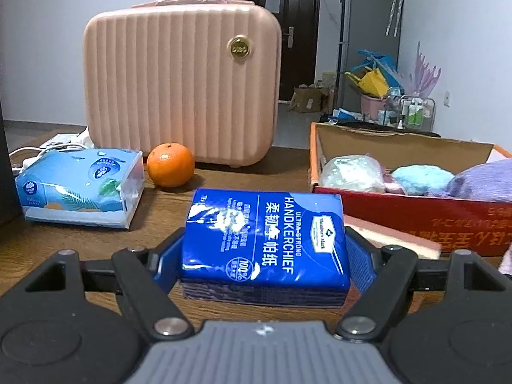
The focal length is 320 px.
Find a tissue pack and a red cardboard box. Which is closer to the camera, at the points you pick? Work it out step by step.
Tissue pack: at (252, 247), depth ≈ 12.7 cm
Red cardboard box: at (485, 228), depth ≈ 26.4 cm
Compare the depths: 12.7 < 26.4
Closer to the camera: tissue pack
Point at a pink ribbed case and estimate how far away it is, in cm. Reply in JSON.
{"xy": [164, 77], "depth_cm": 42.3}
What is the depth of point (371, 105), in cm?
253.4
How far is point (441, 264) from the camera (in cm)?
9.0
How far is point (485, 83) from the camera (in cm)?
122.1
